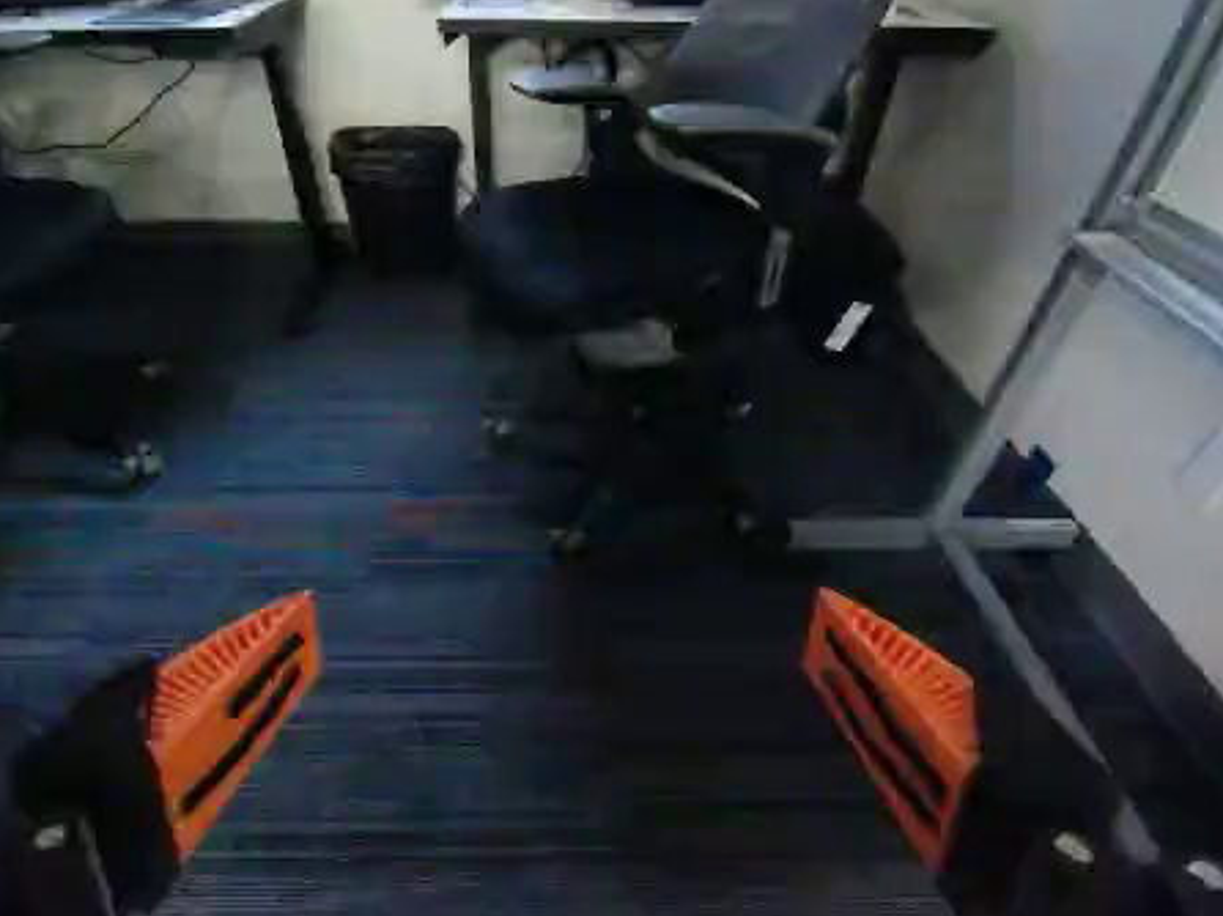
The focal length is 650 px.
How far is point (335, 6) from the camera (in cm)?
183.7
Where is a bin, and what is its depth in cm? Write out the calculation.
Position in the image: (393, 193)
Opposite edges: (396, 127), (396, 272)
Span in the image = 272 − 127 = 145 px
Real span ≈ 42.5 cm
Distance from the camera = focal length × real span ÷ span in the image = 650 × 42.5 ÷ 145 = 190.5 cm
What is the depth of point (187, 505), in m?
1.36
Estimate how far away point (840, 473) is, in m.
1.46
